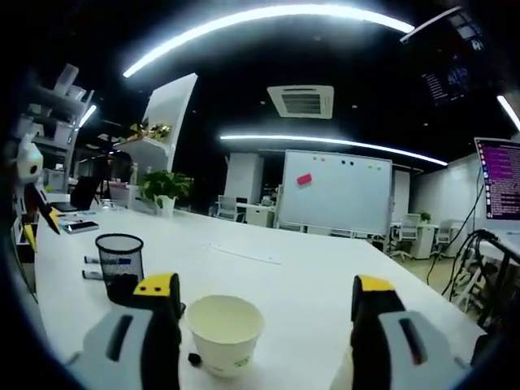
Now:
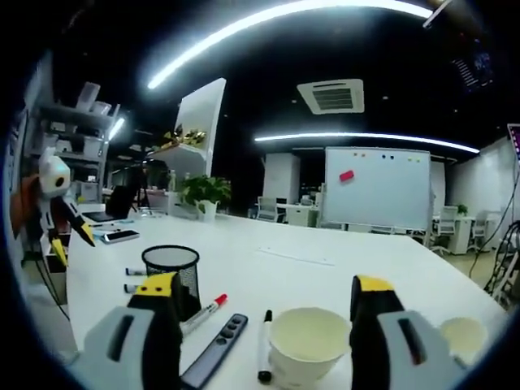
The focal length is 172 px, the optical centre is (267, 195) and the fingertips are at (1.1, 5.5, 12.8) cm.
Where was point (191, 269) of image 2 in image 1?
[135, 254]
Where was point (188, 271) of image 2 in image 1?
[133, 257]
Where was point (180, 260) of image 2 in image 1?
[126, 246]
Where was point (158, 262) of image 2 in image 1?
[107, 246]
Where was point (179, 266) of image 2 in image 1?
[125, 251]
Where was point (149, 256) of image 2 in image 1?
[100, 242]
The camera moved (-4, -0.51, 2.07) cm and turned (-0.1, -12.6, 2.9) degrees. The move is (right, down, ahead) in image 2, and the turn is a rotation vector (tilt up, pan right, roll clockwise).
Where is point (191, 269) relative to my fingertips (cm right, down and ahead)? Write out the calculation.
In image 1: (135, 254)
Lens distortion: too large to triangulate
Depth by eye ≈ 19.6 cm
Right of the camera ≈ -10.1 cm
Down from the camera ≈ 9.8 cm
Offset = (right, down, depth) - fingertips = (-10.1, 9.8, 19.6) - (1.1, 5.5, 12.8) = (-11.2, 4.3, 6.8) cm
If I closed now, would that point be between the fingertips? no
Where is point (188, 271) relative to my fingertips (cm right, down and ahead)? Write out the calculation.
In image 1: (133, 257)
Lens distortion: too large to triangulate
Depth by eye ≈ 19.2 cm
Right of the camera ≈ -10.4 cm
Down from the camera ≈ 10.1 cm
Offset = (right, down, depth) - fingertips = (-10.4, 10.1, 19.2) - (1.1, 5.5, 12.8) = (-11.5, 4.6, 6.4) cm
If I closed now, would that point be between the fingertips? no
